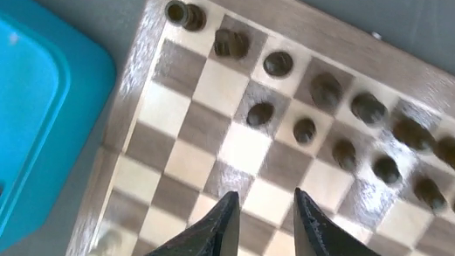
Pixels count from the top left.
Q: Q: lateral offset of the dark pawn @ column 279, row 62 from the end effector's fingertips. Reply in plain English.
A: Around 0.6 cm to the right.
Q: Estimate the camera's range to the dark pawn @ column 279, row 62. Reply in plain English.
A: I'd estimate 21.0 cm.
